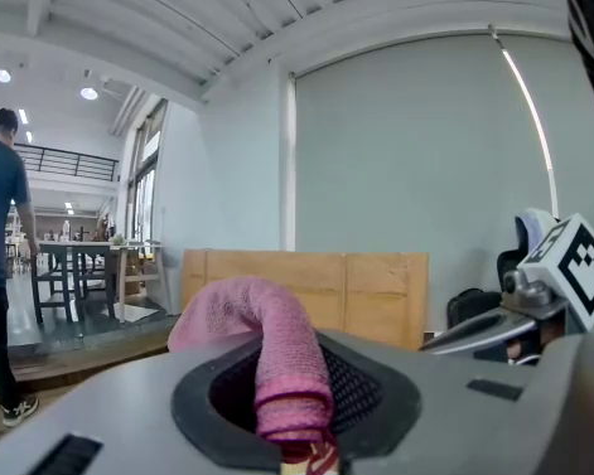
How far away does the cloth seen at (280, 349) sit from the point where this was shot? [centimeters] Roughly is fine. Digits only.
7

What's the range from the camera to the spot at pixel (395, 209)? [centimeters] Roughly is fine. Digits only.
107

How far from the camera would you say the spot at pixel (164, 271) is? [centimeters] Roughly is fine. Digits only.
176

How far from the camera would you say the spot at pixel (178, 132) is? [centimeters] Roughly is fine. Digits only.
214

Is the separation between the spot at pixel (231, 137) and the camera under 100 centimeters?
No

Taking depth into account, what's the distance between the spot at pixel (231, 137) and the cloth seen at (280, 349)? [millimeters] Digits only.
1854

